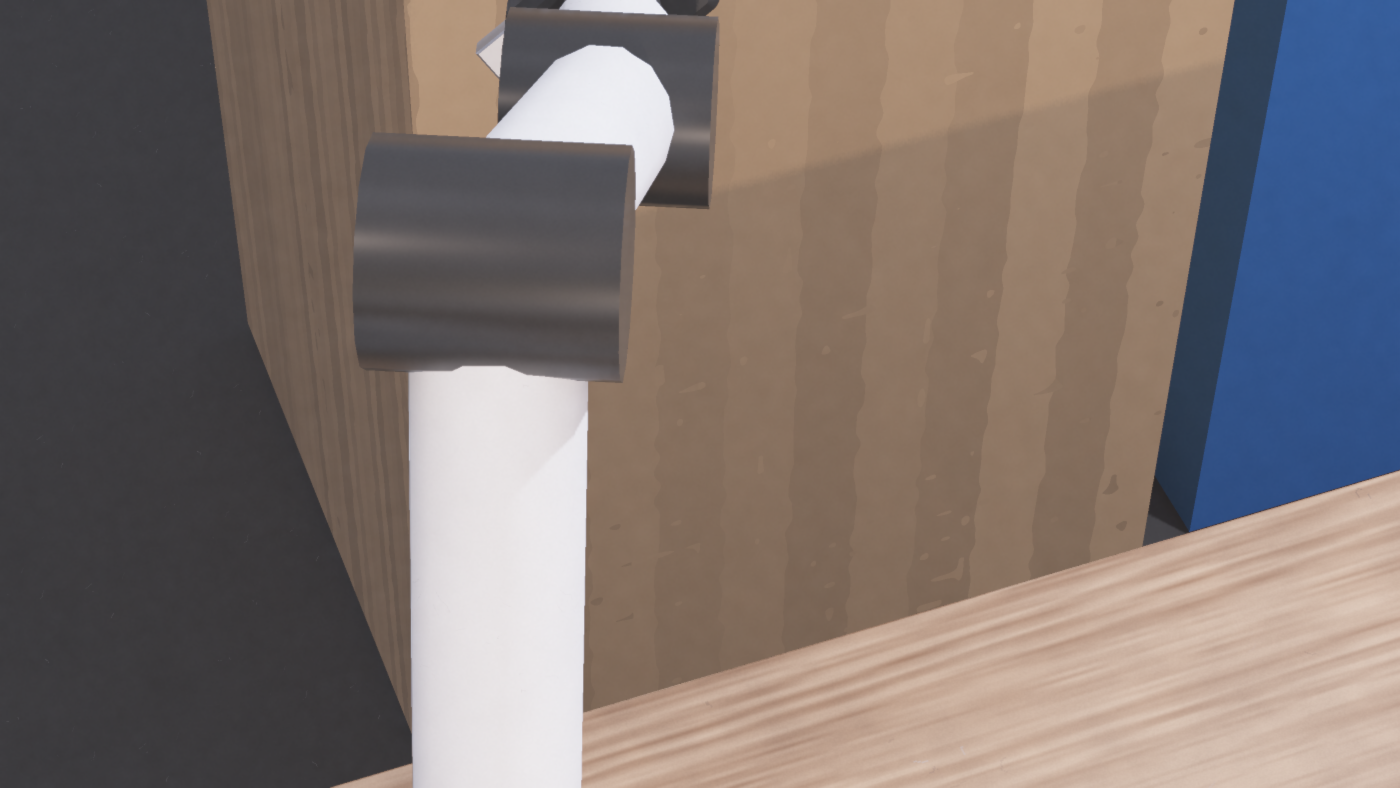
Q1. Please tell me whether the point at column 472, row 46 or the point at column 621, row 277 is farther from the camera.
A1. point at column 472, row 46

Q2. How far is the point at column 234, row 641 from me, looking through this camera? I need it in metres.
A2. 2.50

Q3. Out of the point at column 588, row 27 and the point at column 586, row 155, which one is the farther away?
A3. point at column 588, row 27

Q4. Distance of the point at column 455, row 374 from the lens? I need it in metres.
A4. 1.00

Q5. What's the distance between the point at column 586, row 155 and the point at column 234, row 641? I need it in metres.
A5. 1.55

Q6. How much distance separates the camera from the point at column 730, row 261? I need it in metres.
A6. 2.01

